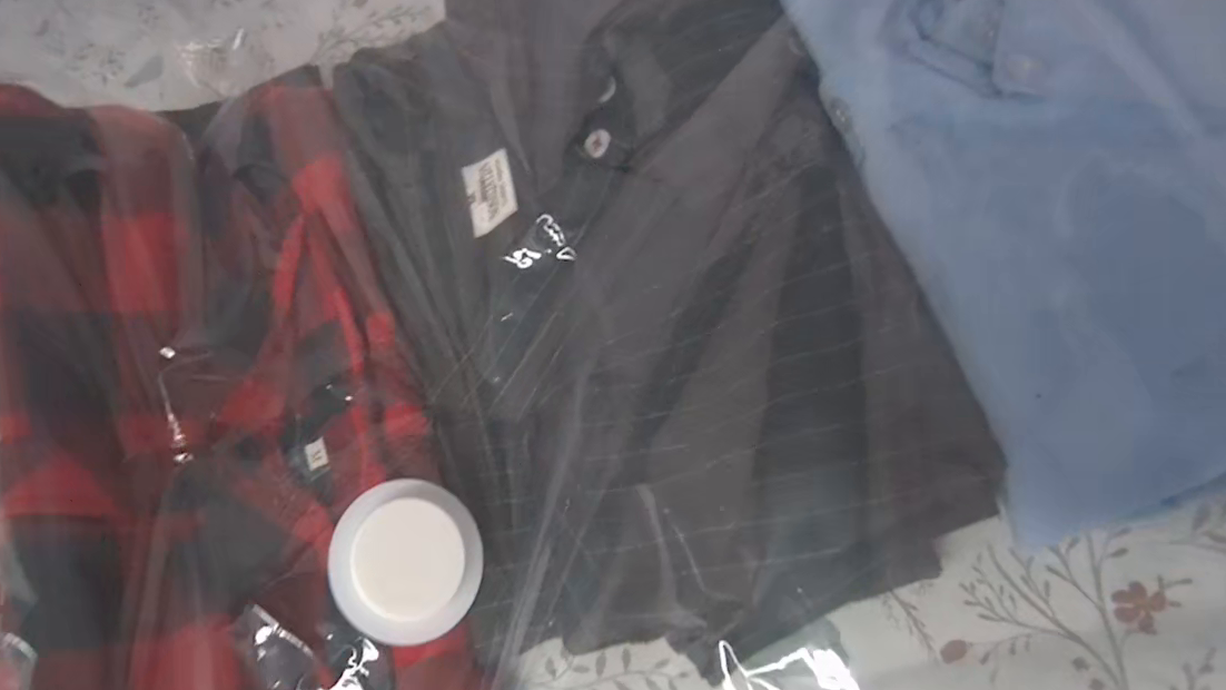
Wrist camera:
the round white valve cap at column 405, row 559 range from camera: 25.6 cm
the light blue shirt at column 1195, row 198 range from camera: 23.6 cm
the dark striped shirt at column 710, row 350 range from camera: 27.1 cm
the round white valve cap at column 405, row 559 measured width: 5.3 cm
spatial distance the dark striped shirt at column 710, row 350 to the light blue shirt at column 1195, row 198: 15.5 cm
